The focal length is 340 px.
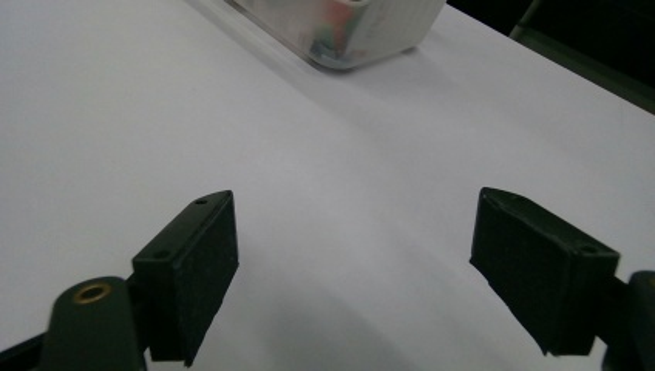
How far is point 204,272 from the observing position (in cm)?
7.5

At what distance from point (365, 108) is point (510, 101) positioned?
5.72 inches

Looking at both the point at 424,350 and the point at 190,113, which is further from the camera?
the point at 190,113

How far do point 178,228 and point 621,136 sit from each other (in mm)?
362

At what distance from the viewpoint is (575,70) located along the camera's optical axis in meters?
1.427

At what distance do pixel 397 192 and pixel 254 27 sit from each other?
176mm

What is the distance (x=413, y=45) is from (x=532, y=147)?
0.125 m

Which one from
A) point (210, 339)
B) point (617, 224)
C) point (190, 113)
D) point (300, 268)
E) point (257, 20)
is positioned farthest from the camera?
point (257, 20)

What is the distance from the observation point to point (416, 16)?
0.249 m

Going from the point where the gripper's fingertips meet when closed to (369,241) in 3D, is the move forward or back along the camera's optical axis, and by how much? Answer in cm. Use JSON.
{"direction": "forward", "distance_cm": 3.9}

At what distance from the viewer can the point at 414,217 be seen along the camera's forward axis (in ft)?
0.552

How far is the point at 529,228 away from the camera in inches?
2.97

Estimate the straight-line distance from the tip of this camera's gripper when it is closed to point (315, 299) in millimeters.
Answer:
41

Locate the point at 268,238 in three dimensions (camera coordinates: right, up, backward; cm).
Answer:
(-2.4, -2.2, -13.9)

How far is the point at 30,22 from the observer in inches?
7.73

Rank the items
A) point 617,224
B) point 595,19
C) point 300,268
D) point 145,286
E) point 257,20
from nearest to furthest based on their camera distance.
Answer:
point 145,286
point 300,268
point 617,224
point 257,20
point 595,19

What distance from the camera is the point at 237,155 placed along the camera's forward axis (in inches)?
6.56

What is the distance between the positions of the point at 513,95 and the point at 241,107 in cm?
23.5

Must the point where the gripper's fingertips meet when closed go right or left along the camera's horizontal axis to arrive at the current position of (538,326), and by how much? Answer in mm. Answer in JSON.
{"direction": "right", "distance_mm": 38}

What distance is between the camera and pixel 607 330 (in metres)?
0.065

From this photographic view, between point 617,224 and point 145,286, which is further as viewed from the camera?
point 617,224

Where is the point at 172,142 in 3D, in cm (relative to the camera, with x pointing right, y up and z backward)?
(-7.5, 2.1, -16.2)

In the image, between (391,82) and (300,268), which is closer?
(300,268)

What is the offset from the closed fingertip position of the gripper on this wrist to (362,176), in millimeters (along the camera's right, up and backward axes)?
(10, 11, -66)

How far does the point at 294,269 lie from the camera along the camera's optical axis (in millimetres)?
133

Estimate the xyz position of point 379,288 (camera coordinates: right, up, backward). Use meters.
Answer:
(0.021, -0.042, -0.137)
